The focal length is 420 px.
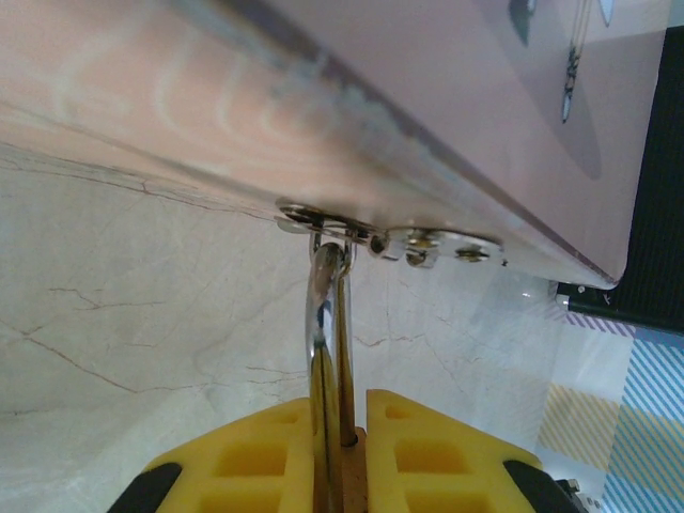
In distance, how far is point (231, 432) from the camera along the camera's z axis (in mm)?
72

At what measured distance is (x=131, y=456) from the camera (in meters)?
0.11

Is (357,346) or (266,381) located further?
(357,346)

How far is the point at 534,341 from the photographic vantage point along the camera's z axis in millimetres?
435

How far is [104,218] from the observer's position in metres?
0.10

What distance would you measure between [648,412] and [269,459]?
2.065 ft

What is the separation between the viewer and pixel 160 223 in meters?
0.10

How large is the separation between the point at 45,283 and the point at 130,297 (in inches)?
0.74

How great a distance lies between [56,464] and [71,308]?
0.04 m

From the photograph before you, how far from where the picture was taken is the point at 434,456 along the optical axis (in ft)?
0.23

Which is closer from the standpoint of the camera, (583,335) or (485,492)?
(485,492)

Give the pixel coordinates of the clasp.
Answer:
[391, 241]

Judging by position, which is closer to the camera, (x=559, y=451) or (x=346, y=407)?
(x=346, y=407)

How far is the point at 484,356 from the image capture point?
31.5 cm

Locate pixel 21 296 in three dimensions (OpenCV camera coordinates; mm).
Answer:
(-64, 8, 85)

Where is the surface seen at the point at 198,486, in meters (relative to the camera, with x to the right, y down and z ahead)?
(-0.019, 0.032, 0.058)

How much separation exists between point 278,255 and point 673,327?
16.07 inches

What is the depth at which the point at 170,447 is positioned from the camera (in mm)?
117
